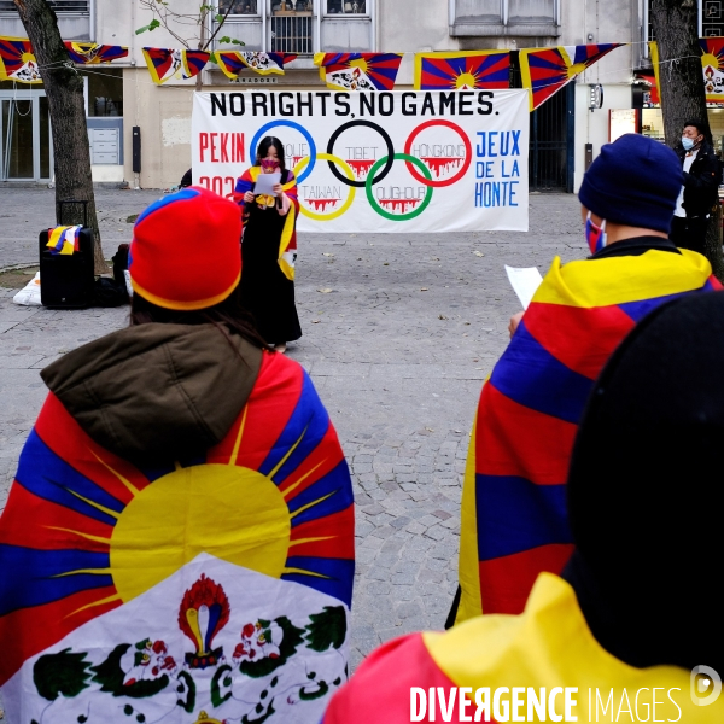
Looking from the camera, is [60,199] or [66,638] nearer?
[66,638]

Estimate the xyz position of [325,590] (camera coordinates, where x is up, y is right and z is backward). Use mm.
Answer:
(-527, -85, -2490)

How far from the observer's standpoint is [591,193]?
9.67 ft

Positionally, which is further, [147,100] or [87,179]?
[147,100]

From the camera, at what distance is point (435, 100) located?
38.9ft

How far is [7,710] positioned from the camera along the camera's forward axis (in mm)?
2428

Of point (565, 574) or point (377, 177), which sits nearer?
point (565, 574)

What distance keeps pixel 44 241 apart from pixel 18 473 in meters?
8.36

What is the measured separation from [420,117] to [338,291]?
7.17ft

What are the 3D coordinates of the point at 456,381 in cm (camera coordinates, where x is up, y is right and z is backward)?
(-14, 67, -763)

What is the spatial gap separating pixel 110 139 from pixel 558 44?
12.2m

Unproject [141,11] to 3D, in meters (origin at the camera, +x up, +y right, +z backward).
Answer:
(9.07, -5.70, -27.97)

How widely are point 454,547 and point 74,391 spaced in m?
2.84

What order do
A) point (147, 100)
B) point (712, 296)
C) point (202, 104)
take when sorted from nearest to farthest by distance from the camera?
point (712, 296) → point (202, 104) → point (147, 100)

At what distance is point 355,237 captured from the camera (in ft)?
55.4

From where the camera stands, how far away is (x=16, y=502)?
7.73 feet

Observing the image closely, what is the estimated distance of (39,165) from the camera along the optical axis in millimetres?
29688

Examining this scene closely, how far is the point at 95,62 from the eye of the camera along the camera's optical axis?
23.0 metres

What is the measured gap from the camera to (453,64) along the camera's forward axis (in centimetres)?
1512

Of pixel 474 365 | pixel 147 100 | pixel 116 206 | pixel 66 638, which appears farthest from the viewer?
pixel 147 100

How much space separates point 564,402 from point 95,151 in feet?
93.7

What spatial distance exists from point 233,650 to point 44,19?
1109 cm

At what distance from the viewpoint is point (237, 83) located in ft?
94.1
